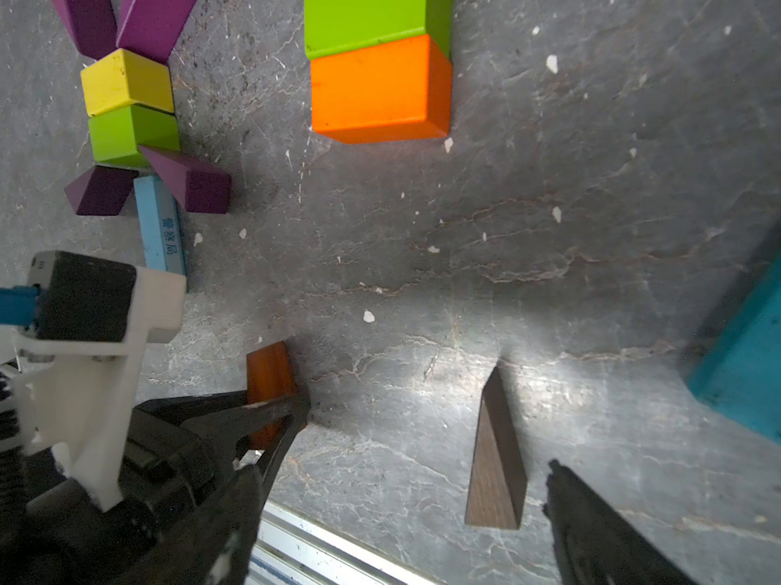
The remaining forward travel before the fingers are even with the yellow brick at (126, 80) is 186 mm.
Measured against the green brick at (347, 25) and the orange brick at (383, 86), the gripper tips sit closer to the orange brick.
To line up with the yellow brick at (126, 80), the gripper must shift left.
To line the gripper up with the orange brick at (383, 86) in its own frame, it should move 13 mm left and 99 mm up.
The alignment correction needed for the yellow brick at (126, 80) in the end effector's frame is 188 mm left and 109 mm up.
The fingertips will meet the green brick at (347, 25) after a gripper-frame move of 28 mm left, 121 mm up and 110 mm forward.
